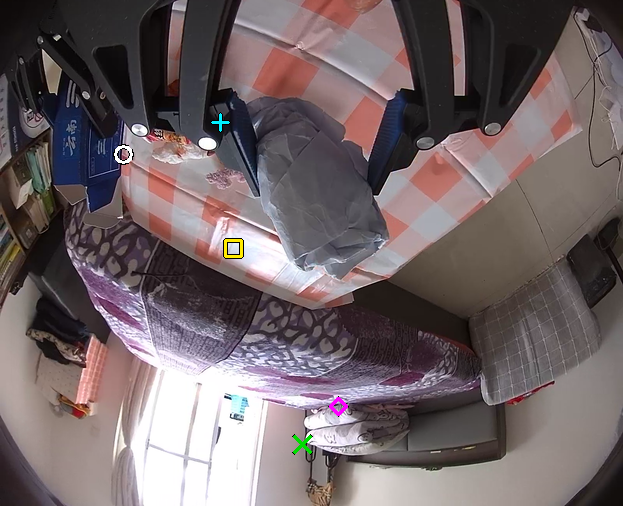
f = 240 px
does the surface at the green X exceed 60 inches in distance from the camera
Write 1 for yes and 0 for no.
1
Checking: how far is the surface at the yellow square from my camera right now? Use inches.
15.9 inches.
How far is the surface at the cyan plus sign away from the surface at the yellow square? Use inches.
14.1 inches.
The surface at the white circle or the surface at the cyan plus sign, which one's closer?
The surface at the cyan plus sign.
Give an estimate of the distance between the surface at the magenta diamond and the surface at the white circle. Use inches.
67.4 inches.
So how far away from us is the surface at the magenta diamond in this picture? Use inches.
53.9 inches.
